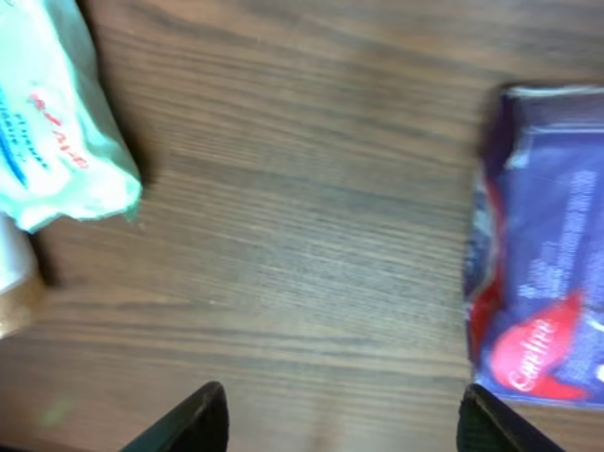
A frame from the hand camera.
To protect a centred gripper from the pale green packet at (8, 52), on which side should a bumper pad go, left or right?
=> left
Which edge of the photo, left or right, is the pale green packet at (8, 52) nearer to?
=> left
